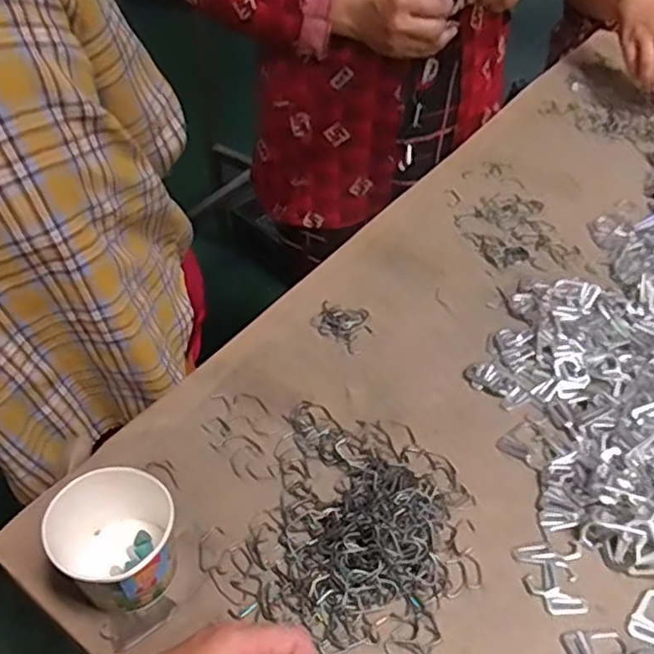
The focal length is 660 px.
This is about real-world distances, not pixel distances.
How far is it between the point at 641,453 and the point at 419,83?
1.791ft

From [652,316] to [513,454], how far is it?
0.741 feet

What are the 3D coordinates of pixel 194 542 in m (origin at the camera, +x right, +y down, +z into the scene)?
(-0.109, 0.178, 0.517)

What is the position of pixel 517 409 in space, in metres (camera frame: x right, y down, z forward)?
(0.171, 0.081, 0.629)

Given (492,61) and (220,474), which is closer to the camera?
(220,474)

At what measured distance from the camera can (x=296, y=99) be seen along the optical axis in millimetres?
991

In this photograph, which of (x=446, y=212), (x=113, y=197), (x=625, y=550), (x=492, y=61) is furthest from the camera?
(x=492, y=61)

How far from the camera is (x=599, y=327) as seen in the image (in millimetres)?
698

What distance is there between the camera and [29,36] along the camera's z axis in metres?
0.53

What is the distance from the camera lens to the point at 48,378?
66.9 centimetres

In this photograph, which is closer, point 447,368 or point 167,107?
point 447,368

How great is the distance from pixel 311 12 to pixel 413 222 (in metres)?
0.28

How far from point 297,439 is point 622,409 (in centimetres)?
28.8

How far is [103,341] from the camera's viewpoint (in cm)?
66.4

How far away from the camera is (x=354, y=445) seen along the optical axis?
0.59 meters

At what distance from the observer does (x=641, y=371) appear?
0.65m

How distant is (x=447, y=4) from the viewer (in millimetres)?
823

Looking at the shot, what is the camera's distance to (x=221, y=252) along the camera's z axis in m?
2.21

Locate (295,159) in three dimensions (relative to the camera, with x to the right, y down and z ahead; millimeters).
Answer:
(-52, -235, 1006)

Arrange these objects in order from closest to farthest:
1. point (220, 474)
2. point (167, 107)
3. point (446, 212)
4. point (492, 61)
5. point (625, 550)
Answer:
point (625, 550), point (220, 474), point (167, 107), point (446, 212), point (492, 61)

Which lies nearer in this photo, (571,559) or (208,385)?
(571,559)

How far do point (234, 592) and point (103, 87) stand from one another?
486 mm

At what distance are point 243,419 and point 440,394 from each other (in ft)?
0.62
